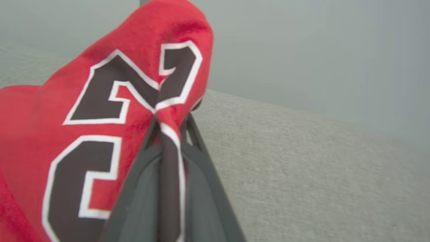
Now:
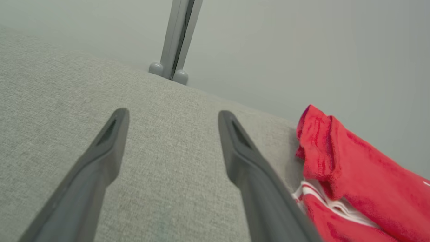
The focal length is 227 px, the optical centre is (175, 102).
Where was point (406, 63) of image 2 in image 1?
[415, 19]
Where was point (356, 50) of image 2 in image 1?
[357, 9]
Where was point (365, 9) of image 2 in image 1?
out of view
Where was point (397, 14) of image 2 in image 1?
out of view
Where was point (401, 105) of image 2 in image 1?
[409, 68]
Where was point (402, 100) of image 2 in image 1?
[410, 62]
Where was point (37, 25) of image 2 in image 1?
out of view
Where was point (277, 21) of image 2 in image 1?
out of view
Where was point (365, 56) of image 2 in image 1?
[367, 15]
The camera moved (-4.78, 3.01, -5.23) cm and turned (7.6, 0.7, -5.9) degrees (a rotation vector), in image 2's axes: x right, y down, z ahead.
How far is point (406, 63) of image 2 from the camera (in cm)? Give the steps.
In image 1: (415, 19)
Lens distortion: too large to triangulate
Estimated depth ≈ 45.1 cm
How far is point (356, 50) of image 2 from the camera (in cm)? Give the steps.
In image 1: (357, 9)
Lens distortion: too large to triangulate
Estimated depth ≈ 46.6 cm
